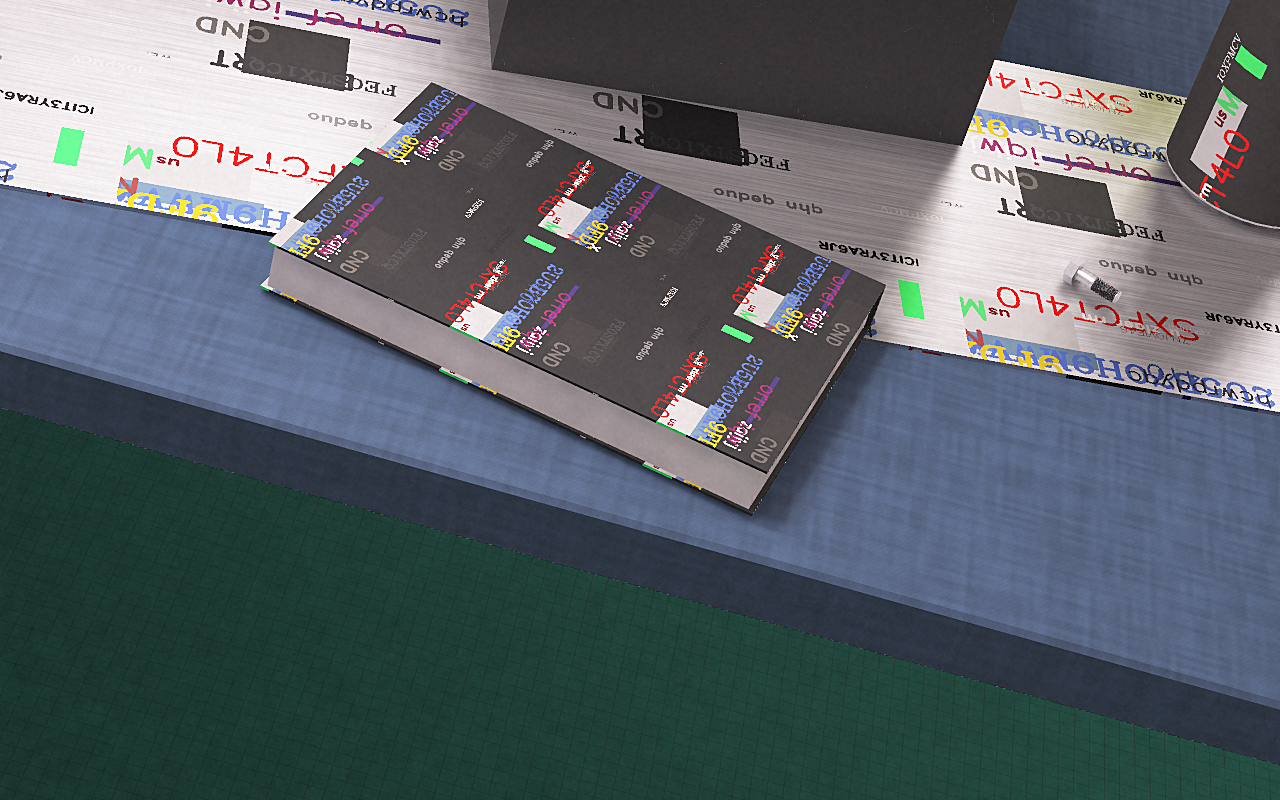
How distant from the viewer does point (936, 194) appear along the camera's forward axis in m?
1.095

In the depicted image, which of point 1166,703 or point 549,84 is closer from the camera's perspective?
point 1166,703

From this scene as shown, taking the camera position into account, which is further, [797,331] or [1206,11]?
[1206,11]

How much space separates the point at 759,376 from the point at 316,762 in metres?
0.953

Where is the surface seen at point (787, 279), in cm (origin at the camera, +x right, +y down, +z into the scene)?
(5.4, -4.4, 98.9)

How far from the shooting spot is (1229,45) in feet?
3.625

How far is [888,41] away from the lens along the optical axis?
1092 millimetres

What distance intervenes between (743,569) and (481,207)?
172 mm

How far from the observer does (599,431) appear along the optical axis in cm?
92.3

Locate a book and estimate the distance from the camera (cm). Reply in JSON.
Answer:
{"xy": [579, 293], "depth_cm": 95.3}

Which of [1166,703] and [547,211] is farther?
[547,211]

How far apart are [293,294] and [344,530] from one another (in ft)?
3.515

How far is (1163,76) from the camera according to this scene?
3.999 feet

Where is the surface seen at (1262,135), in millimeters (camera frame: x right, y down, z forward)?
(254, -108, 1105)

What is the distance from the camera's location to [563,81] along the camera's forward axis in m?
1.093

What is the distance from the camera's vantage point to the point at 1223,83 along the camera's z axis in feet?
3.641

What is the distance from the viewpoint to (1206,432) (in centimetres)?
101.8

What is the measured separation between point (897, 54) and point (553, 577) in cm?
97.5
